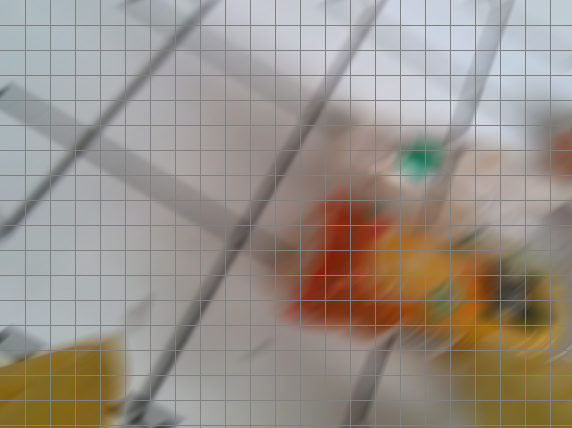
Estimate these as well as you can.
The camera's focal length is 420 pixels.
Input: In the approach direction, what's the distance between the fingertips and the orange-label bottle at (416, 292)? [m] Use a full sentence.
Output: The remaining forward travel before the fingers are even with the orange-label bottle at (416, 292) is 0.081 m.
